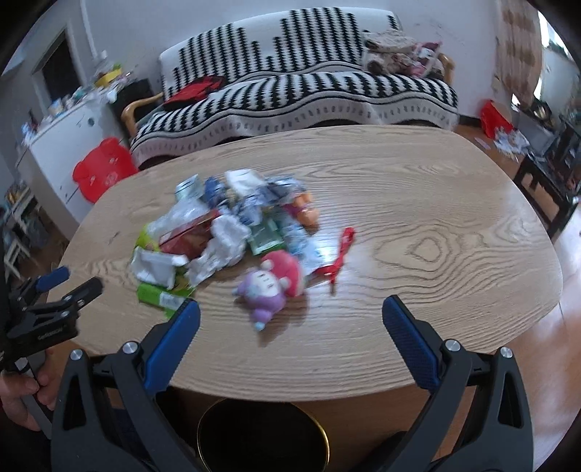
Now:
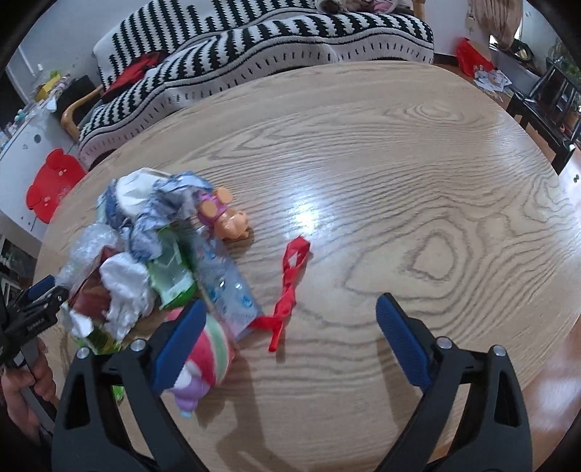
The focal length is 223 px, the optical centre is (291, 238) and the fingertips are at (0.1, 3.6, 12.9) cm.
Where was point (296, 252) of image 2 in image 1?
[348, 234]
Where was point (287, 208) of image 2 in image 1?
[340, 214]
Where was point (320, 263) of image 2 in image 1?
[359, 244]
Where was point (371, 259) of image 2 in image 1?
[389, 246]
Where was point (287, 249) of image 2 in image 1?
[342, 232]
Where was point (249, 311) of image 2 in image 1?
[320, 259]
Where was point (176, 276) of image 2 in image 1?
[262, 242]
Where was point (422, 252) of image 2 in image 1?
[419, 246]
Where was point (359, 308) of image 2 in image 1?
[381, 269]
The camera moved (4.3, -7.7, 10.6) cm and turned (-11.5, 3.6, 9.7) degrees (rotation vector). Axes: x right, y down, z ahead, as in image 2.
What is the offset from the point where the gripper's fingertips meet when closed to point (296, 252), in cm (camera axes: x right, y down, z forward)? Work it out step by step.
Match in image 1: (348, 234)
Lens distortion: small
Without the rotation = (348, 234) rotated by (11.5, -3.6, -9.7) degrees = (329, 180)
Shift in y = 180 - 252 = -72 px
Pixels from centre = 180 - 238 = -58 px
Depth = (focal length * move down - pixels from centre * move ahead) / shift = (223 * (-7.7) - (-58) * 10.6) / (-72) = (-1717.1 - (-614.8)) / (-72) = -1102.3 / (-72) = 15.3 cm
Right of the camera = (x - centre x) * depth / focal length = (296 - 291) * 15.3 / 223 = 0.3 cm
Down from the camera = (y - centre y) * depth / focal length = (252 - 238) * 15.3 / 223 = 1.0 cm
Offset = (right, down, depth) - fingertips = (0.3, 1.0, 15.3) - (0.1, 3.6, 12.9) = (0.2, -2.6, 2.4) cm
Between the fingers? no
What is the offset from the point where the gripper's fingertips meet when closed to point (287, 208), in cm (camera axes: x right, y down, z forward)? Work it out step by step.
Match in image 1: (340, 214)
Lens distortion: small
Without the rotation = (340, 214) rotated by (11.5, -3.6, -9.7) degrees = (319, 161)
Shift in y = 161 - 208 = -47 px
Pixels from centre = 161 - 238 = -77 px
Depth = (focal length * move down - pixels from centre * move ahead) / shift = (223 * (-7.7) - (-77) * 10.6) / (-47) = (-1717.1 - (-816.2)) / (-47) = -900.9 / (-47) = 19.2 cm
Right of the camera = (x - centre x) * depth / focal length = (287 - 291) * 19.2 / 223 = -0.3 cm
Down from the camera = (y - centre y) * depth / focal length = (208 - 238) * 19.2 / 223 = -2.6 cm
Offset = (right, down, depth) - fingertips = (-0.3, -2.6, 19.2) - (0.1, 3.6, 12.9) = (-0.4, -6.2, 6.3) cm
Between the fingers? no
